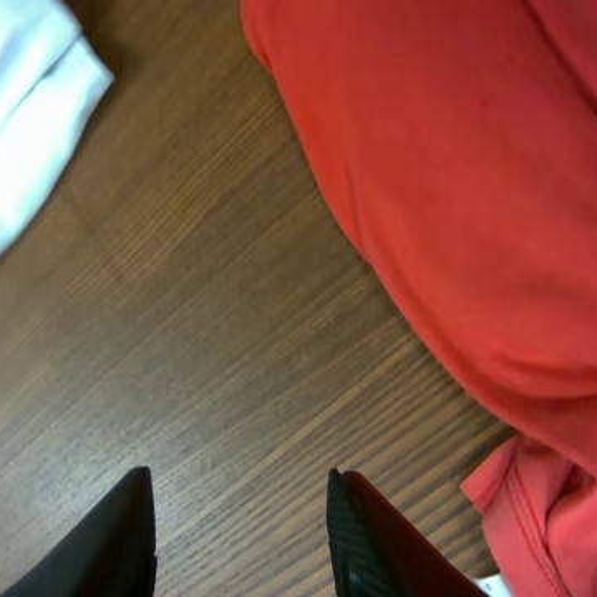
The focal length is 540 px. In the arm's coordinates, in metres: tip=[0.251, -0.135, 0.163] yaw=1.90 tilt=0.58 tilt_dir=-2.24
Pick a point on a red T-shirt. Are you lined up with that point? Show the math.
Red T-shirt: at (544, 143)
Where the gripper would land: (376, 385)
Error right in the image ~ 0.071 m
Error up in the image ~ 0.103 m
Image right, in the arm's axes = (cos(yaw), sin(yaw)) = (cos(1.90), sin(1.90)) = (-0.323, 0.946)
Image up, in the arm's axes = (-sin(yaw), cos(yaw)) = (-0.946, -0.323)
Move = error right * image right + error up * image up = 0.071 * (-0.323, 0.946) + 0.103 * (-0.946, -0.323) = (-0.120, 0.034) m
Target = tip + move = (0.251, -0.135) + (-0.120, 0.034) = (0.131, -0.101) m
Distance to move = sqrt((-0.120)**2 + 0.034**2) = 0.125 m
Lined up (within 0.02 m)? 0.125 >= 0.02, so no
